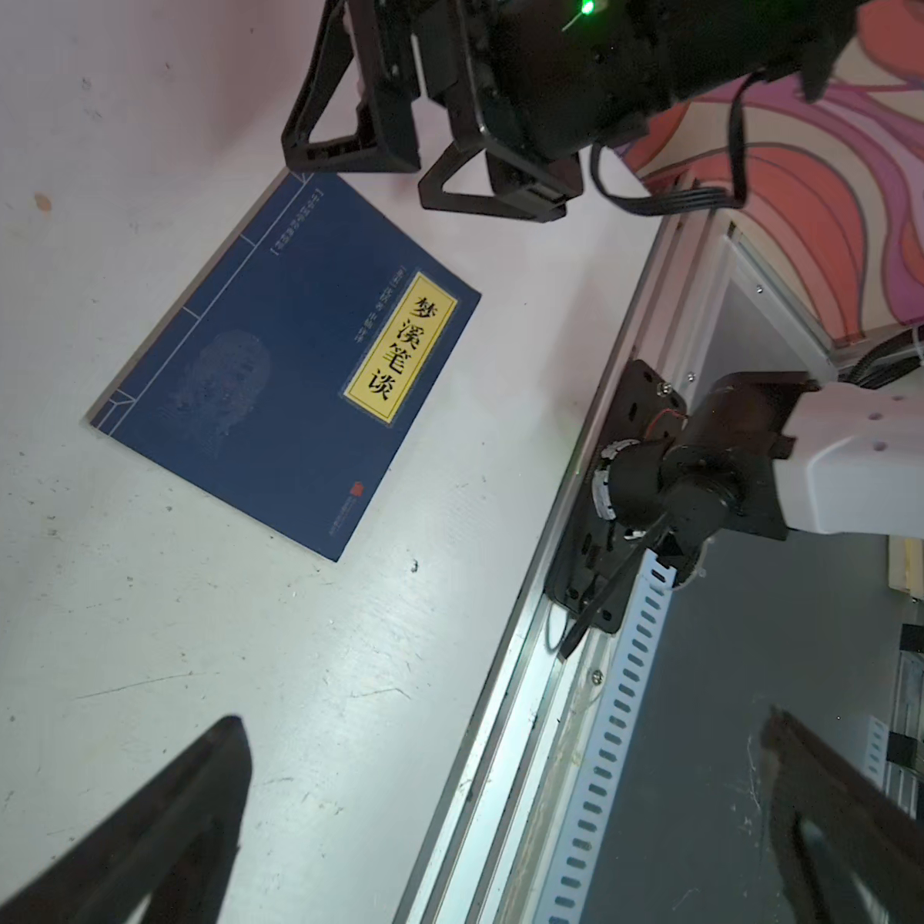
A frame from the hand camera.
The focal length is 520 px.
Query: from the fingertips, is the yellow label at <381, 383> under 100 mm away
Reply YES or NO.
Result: NO.
